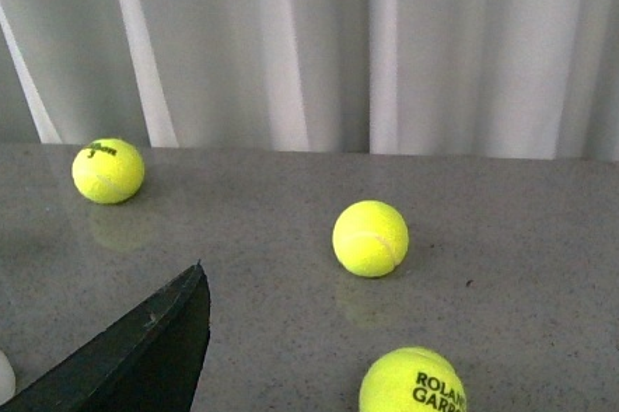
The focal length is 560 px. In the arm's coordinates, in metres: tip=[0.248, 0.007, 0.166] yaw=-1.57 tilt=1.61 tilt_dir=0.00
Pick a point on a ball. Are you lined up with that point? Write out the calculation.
Ball: at (413, 402)
Going straight down, the gripper lands: below the image
Error right in the image ≈ 0.001 m
Error up in the image ≈ 0.143 m
Image right, in the arm's axes = (cos(yaw), sin(yaw)) = (cos(-1.57), sin(-1.57)) = (0.001, -1.000)
Image up, in the arm's axes = (-sin(yaw), cos(yaw)) = (1.000, 0.001)
Move = error right · image right + error up · image up = 0.001 · (0.001, -1.000) + 0.143 · (1.000, 0.001) = (0.143, -0.001) m
Goal = tip + move = (0.248, 0.007) + (0.143, -0.001) = (0.391, 0.006) m
Distance to move = √(0.143² + (-0.001)²) = 0.143 m
Lined up (within 0.02 m)? 0.143 ≥ 0.02, so no
